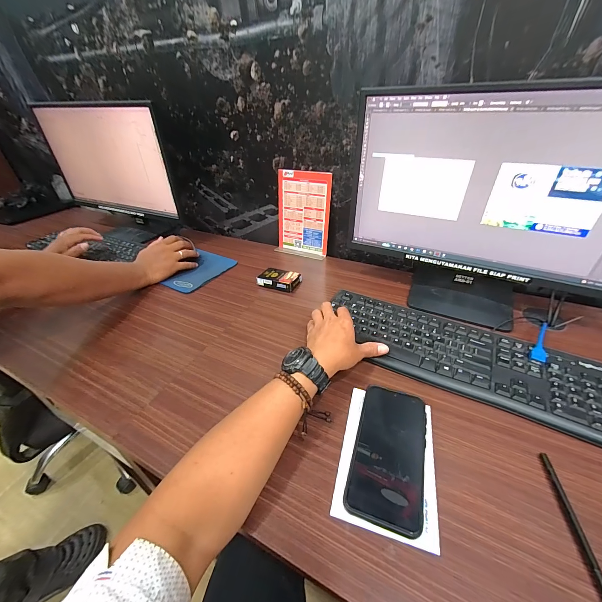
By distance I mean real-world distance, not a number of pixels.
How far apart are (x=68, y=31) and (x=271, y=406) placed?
1210 mm

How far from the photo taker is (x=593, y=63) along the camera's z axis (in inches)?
16.07

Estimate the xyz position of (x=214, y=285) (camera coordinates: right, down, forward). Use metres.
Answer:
(-0.208, -0.037, 0.653)

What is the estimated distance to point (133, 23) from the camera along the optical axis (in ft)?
2.286

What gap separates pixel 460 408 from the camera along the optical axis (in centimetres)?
37.6

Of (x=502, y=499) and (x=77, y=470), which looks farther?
(x=77, y=470)

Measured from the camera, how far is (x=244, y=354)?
1.560 feet

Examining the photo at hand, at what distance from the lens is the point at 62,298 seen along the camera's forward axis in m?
0.486

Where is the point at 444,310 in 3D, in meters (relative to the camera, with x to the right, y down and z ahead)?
(0.282, 0.018, 0.538)

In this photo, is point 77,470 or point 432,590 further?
point 77,470

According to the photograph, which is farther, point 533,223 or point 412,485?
point 533,223

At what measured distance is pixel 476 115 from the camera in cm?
41.5

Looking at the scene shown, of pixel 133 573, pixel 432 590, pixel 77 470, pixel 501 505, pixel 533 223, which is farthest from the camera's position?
pixel 77 470

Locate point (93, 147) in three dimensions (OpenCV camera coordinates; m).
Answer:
(-0.637, -0.470, 0.840)

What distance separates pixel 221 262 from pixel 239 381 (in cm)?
40.6

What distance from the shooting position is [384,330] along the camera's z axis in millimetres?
486

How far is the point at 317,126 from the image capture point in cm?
62.4

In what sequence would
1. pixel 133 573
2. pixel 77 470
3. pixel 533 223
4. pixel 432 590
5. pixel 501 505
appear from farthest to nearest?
pixel 77 470 > pixel 533 223 > pixel 501 505 > pixel 432 590 > pixel 133 573

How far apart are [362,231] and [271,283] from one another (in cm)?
23.4

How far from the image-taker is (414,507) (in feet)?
0.925

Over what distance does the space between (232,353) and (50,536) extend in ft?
3.506

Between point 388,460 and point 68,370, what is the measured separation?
50.8cm

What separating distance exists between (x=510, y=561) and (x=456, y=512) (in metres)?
0.050
